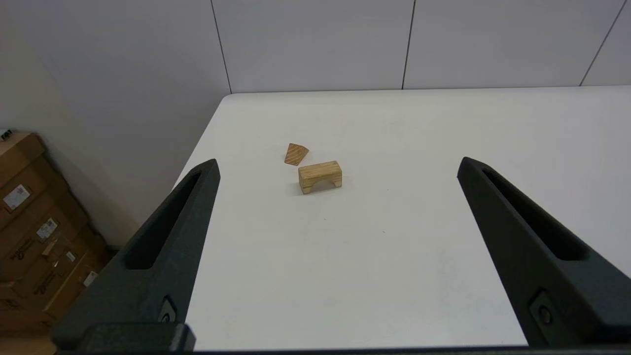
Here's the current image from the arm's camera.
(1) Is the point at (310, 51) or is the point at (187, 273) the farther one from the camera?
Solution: point at (310, 51)
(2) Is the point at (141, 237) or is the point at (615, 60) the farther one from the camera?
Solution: point at (615, 60)
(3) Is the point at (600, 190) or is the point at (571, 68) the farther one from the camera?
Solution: point at (571, 68)
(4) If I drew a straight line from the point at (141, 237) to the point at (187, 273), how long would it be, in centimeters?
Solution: 1.6
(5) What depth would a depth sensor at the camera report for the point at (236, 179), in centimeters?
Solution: 50.2
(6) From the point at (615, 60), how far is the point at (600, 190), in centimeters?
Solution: 40.5
